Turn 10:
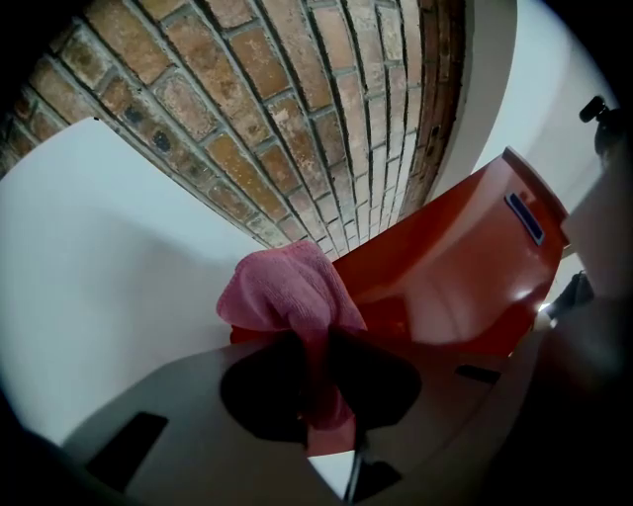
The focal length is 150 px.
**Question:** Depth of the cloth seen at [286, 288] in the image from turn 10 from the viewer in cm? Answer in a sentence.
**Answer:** That's 10 centimeters.

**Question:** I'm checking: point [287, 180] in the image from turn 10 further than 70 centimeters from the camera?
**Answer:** no

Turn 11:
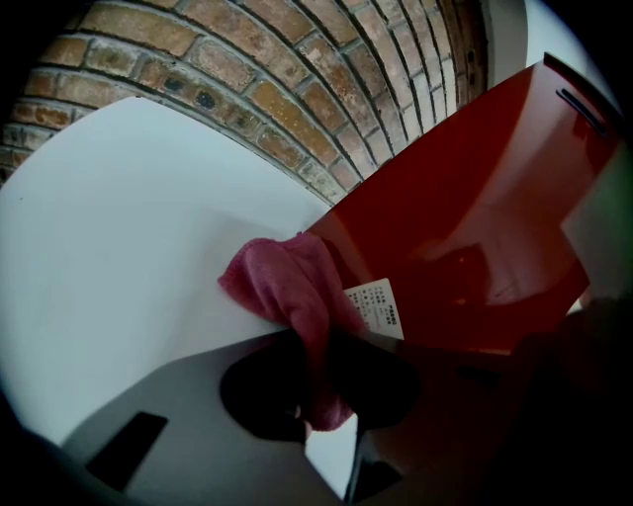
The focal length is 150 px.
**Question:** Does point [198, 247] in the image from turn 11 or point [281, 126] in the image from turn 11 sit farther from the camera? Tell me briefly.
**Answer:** Point [281, 126] in the image from turn 11, by depth.

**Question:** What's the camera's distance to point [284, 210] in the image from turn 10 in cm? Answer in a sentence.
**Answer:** It's 36 centimeters away.

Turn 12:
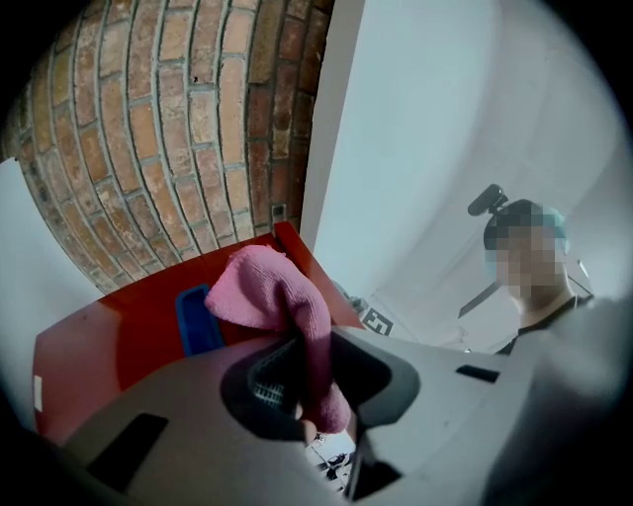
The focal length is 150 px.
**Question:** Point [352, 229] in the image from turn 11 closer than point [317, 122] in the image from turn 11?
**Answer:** yes

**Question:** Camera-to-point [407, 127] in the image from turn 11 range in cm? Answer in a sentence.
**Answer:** The camera is 29 centimeters from point [407, 127] in the image from turn 11.

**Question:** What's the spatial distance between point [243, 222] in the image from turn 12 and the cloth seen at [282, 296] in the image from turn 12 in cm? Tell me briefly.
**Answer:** Roughly 38 centimeters.

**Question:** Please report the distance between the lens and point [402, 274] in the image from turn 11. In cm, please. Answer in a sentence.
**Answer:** Point [402, 274] in the image from turn 11 sits about 10 centimeters away.

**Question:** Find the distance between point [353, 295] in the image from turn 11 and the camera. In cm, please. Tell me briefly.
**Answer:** About 11 centimeters from the camera.

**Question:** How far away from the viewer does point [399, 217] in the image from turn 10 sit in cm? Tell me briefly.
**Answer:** Roughly 67 centimeters.

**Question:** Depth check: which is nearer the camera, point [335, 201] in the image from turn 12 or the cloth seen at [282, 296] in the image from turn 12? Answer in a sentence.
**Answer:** The cloth seen at [282, 296] in the image from turn 12 sits closer.

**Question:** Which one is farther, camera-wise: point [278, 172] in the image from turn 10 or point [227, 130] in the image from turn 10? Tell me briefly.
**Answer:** Point [278, 172] in the image from turn 10, I'd say.

